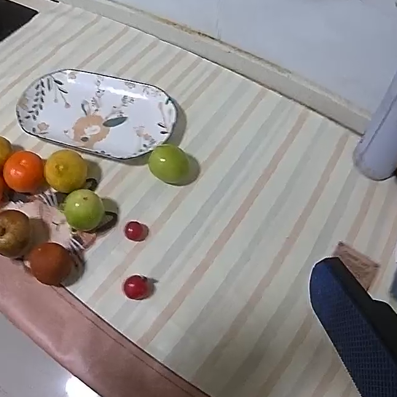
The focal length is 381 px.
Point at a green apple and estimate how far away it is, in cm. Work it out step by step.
Position in the image: (85, 209)
Opposite edges: (71, 194), (98, 227)
Apparent size = √((98 − 71)² + (227 − 194)²) = 43 px
Physical size ≈ 5.8 cm
Depth = focal length × physical size / apparent size = 381 × 5.8 / 43 = 51.4 cm
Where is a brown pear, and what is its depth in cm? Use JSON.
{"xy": [9, 232], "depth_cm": 46.1}
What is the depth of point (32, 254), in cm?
45.1
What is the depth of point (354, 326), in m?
0.084
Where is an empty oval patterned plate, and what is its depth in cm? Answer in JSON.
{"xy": [100, 113], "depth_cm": 63.1}
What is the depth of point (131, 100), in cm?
64.2
